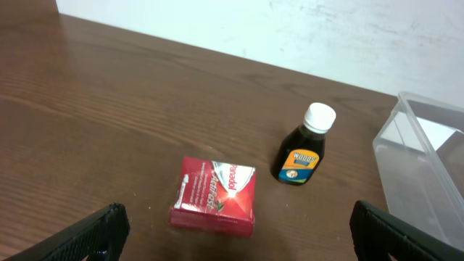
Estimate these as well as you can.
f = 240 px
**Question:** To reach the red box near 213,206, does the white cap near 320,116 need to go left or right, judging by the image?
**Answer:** left

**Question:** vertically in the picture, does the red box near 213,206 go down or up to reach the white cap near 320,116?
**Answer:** up

